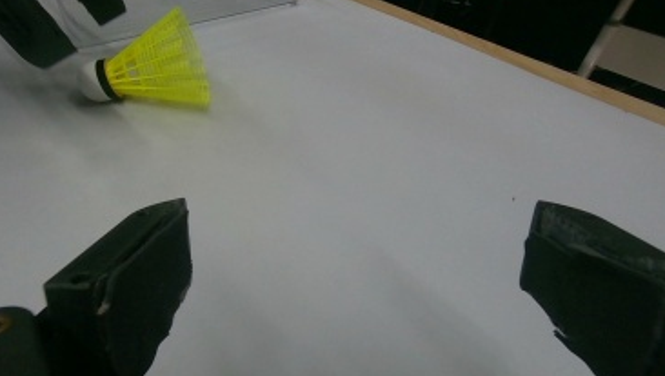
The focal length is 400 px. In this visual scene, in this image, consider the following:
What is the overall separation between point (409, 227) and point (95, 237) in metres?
0.159

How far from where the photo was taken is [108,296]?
6.0cm

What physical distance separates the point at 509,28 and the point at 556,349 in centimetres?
135.8

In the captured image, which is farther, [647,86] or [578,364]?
[647,86]

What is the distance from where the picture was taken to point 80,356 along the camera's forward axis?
60 millimetres

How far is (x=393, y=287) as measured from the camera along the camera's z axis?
0.186 metres

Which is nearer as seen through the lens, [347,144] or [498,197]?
[498,197]

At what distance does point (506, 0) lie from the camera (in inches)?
49.85

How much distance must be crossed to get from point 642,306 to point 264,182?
0.188 m

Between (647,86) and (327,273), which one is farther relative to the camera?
(647,86)

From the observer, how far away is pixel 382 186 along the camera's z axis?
0.786 feet

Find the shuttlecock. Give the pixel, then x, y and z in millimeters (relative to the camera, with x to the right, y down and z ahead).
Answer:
[153,66], at (-116, -79, 252)

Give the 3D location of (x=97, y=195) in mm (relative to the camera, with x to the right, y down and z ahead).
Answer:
(-126, 4, 205)

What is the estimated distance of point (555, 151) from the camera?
28.9 centimetres

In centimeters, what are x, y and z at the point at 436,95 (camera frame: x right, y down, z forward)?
(8.6, -7.6, 33.2)

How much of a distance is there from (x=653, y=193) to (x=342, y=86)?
0.227m

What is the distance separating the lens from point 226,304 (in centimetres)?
16.8

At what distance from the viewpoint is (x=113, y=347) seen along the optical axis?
61mm
